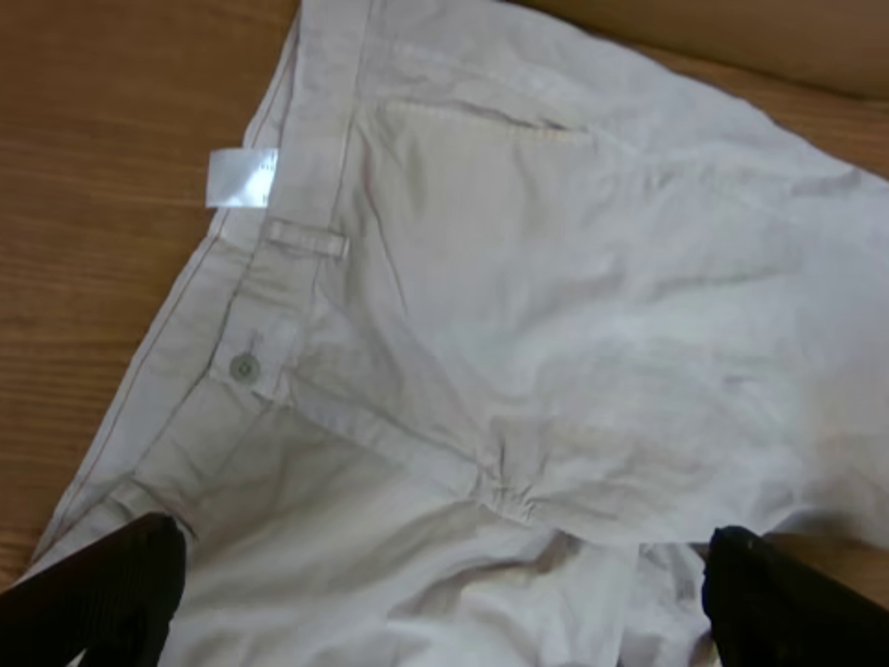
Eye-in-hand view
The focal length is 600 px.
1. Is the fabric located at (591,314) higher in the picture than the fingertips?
Yes.
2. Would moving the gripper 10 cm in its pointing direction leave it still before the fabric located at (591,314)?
Yes.
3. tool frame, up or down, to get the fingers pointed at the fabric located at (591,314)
Down.
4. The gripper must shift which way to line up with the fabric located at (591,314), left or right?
right
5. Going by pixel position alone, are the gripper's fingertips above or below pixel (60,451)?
Below.
